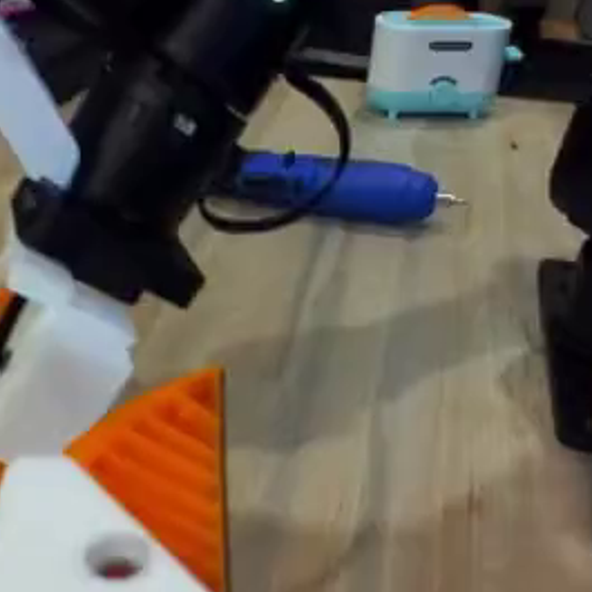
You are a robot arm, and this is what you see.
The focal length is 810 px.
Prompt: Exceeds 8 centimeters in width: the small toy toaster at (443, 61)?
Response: Yes.

